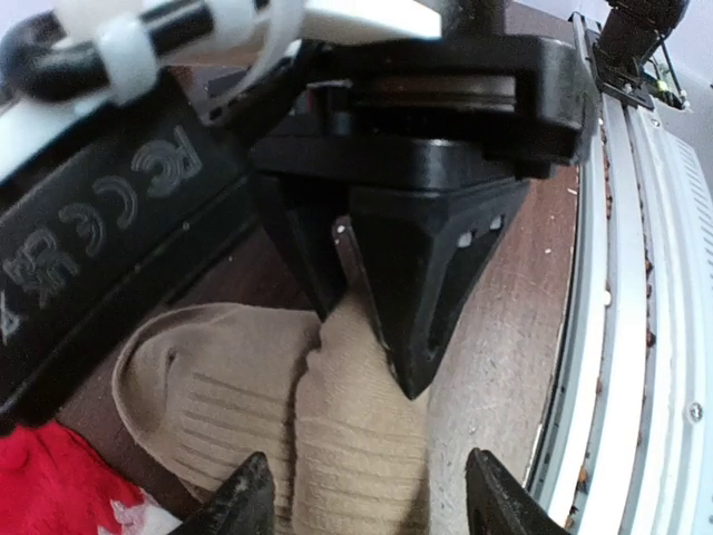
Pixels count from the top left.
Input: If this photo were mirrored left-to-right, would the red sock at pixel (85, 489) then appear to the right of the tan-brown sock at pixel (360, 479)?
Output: Yes
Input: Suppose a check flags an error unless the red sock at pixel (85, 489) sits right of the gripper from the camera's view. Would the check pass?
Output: No
